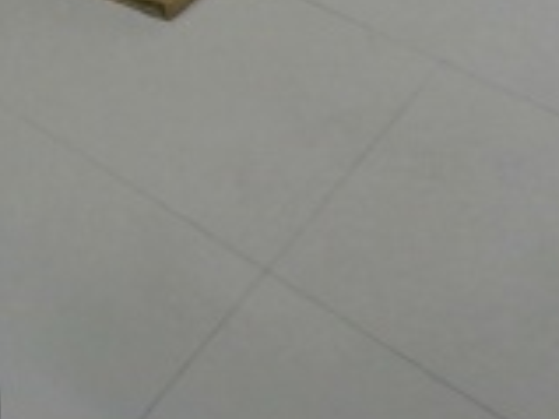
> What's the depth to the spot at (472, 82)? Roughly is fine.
24 centimetres
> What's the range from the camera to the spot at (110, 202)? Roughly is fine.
22 centimetres
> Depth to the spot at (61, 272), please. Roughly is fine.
21 centimetres
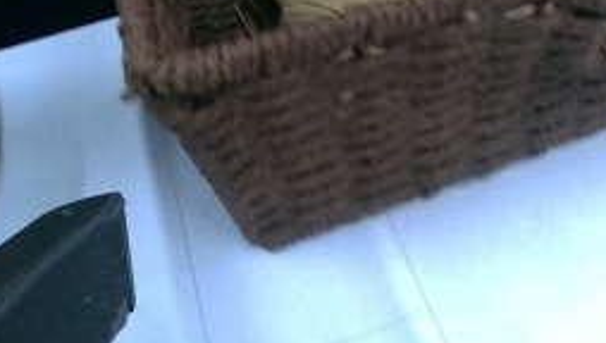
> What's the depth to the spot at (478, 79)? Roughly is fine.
18 centimetres
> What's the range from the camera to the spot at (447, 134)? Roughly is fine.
20 centimetres
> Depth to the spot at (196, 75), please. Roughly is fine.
14 centimetres
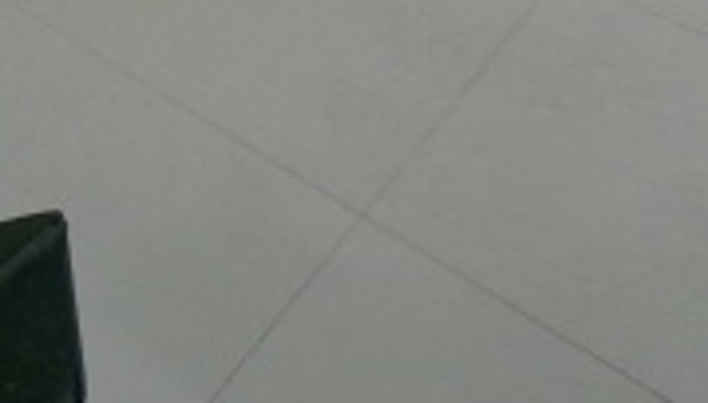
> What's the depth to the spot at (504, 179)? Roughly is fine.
20 centimetres
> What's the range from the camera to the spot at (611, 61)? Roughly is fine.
22 centimetres
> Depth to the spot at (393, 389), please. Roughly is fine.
18 centimetres
